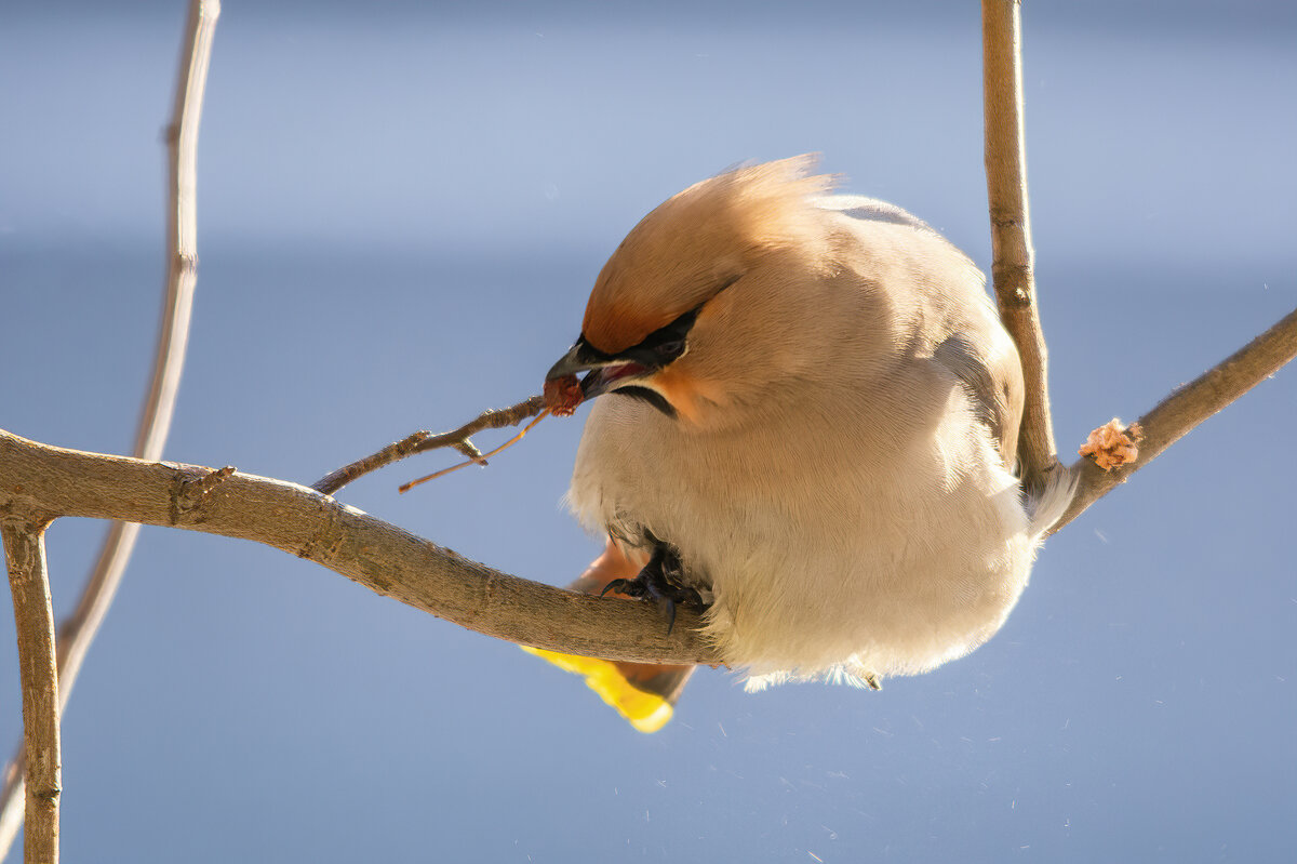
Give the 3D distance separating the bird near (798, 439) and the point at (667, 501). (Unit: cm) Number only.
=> 3.3
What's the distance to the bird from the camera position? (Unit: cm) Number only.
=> 33.4
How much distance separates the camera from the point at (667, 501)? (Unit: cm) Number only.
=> 35.3
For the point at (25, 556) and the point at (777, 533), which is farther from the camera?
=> point at (777, 533)
